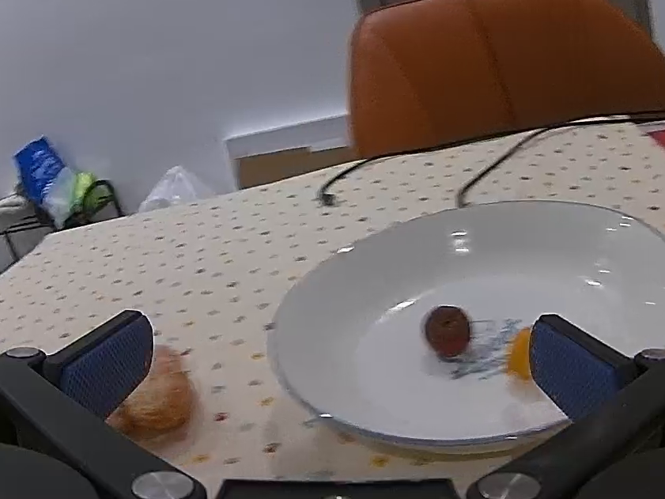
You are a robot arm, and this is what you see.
Input: Which half of the frame is the better place to drop a tool that must not touch the peeled slice seen at [160, 398], left or right?
A) left B) right
Output: B)
Input: If the camera image is displayed rotated a half-turn, which side, left or right, would the peeled slice seen at [160, 398] be on relative to the date seen at [448, 330]?
A) right B) left
Output: A)
